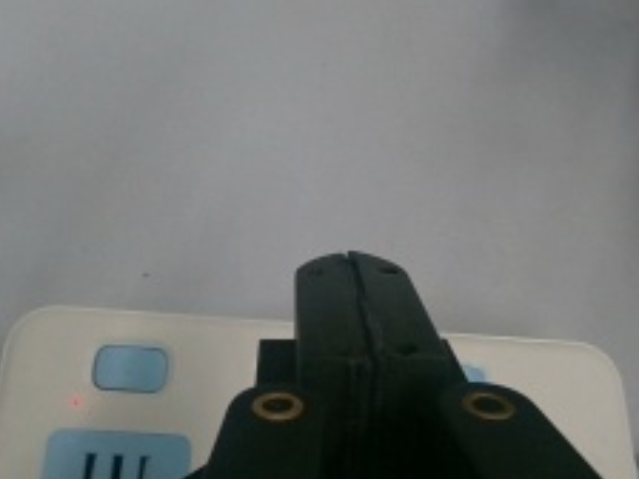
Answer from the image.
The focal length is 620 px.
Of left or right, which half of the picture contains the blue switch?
left
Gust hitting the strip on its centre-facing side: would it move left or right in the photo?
left
